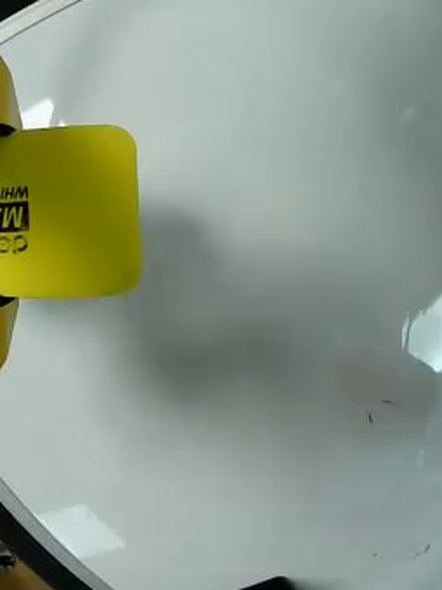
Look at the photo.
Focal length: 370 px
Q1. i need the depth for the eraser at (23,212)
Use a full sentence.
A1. Measured from the camera, the eraser at (23,212) is 84 millimetres away.

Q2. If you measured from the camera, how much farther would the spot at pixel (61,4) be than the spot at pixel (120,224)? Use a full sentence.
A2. The spot at pixel (61,4) is farther from the camera than the spot at pixel (120,224) by 63 millimetres.

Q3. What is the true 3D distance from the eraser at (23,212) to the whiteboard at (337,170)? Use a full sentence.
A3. The Euclidean distance from the eraser at (23,212) to the whiteboard at (337,170) measures 176 millimetres.

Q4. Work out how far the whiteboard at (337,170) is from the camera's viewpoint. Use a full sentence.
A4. From where the picture was taken, the whiteboard at (337,170) is about 200 millimetres away.

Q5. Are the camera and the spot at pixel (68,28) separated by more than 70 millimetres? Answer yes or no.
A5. yes

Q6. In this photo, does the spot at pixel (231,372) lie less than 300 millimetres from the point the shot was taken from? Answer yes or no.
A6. yes

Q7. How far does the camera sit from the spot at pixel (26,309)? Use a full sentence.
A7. The camera sees the spot at pixel (26,309) at a depth of 187 millimetres.

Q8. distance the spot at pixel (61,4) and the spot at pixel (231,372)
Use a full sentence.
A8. From the spot at pixel (61,4) to the spot at pixel (231,372) it is 250 millimetres.

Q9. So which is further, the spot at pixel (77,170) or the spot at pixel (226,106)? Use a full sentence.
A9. Between the spot at pixel (77,170) and the spot at pixel (226,106), the greater distance from the camera belongs to the spot at pixel (226,106).

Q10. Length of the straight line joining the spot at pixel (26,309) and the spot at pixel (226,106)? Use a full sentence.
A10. The 3D distance between the spot at pixel (26,309) and the spot at pixel (226,106) comes to 162 millimetres.

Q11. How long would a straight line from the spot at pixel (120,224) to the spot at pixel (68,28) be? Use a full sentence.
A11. Between the spot at pixel (120,224) and the spot at pixel (68,28), the distance is 166 millimetres.

